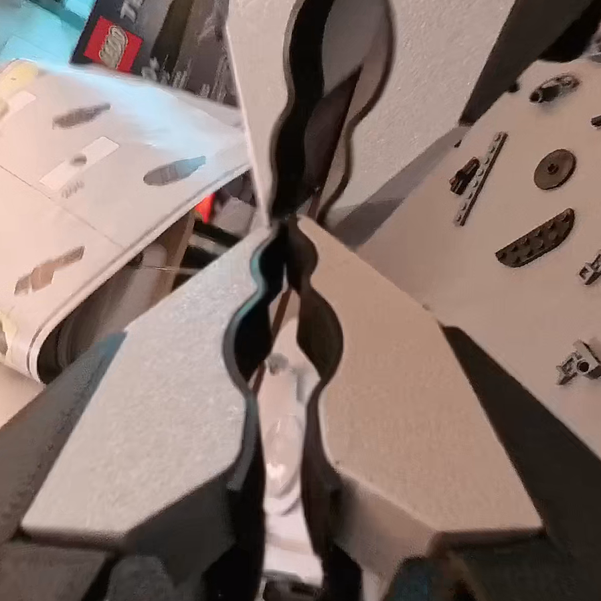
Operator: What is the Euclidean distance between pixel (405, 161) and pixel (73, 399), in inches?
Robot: Somewhere around 3.5 inches.
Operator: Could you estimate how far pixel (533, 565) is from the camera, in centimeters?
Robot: I'd estimate 6.2 centimeters.
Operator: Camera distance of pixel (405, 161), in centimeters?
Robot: Looks like 12.6 centimeters.
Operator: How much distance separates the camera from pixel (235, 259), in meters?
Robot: Close to 0.114 meters.
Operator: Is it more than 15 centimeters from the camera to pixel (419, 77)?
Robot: no
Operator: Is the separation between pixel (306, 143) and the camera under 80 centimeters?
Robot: yes
